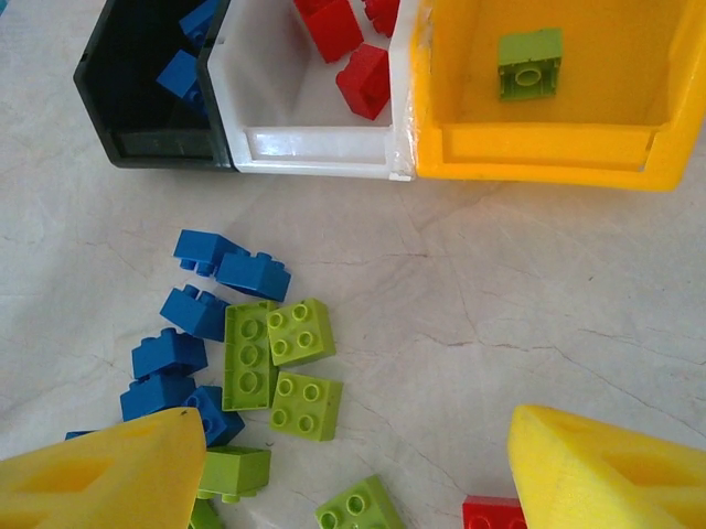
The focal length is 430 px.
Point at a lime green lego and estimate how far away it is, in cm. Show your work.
Position in the image: (307, 401)
Opposite edges: (274, 401), (338, 413)
Apparent span = √((338 - 274)² + (413 - 401)²) = 65 px
Real span ≈ 3.5 cm
Distance = focal length · real span / apparent span = 430 · 3.5 / 65 = 23.2 cm
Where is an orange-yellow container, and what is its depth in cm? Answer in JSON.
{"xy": [601, 109], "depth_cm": 23.6}
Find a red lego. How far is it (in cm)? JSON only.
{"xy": [329, 19], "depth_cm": 29.3}
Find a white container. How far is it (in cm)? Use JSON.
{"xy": [310, 112], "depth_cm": 31.3}
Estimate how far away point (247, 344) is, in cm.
26.1
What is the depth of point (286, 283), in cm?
27.4
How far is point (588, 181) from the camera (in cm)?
20.3
